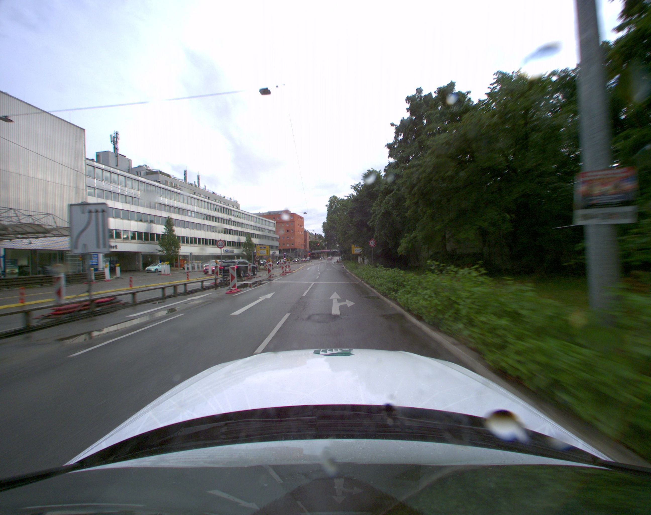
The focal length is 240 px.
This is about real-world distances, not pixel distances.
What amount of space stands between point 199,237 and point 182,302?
5666cm

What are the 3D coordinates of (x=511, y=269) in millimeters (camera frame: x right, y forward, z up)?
(10290, 13793, -781)

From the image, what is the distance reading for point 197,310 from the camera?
7.51m

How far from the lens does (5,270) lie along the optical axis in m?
20.7

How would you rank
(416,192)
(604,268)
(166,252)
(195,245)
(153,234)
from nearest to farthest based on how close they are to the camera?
(604,268) → (416,192) → (166,252) → (153,234) → (195,245)

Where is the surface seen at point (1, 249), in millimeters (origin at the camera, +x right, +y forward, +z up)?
(-27948, 20717, 538)

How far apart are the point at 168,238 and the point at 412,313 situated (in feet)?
169

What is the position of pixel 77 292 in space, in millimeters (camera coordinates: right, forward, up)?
(-14676, 14163, -2082)

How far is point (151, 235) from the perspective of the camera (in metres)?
48.8

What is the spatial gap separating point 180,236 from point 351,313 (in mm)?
58006

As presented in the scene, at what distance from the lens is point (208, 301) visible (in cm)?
925

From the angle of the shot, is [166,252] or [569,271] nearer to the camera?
[569,271]

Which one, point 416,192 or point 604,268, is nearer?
point 604,268

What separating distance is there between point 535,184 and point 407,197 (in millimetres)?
4097

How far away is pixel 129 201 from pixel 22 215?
2841 cm

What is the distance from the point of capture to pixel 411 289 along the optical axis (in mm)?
7346

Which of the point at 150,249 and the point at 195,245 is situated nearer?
the point at 150,249

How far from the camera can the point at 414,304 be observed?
609 cm

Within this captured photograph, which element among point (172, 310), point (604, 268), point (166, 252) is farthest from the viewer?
point (166, 252)

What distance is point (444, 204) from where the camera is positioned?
31.1 feet

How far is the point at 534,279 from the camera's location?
956 centimetres

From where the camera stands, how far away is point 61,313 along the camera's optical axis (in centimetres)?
744

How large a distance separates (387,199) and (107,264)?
2663 cm
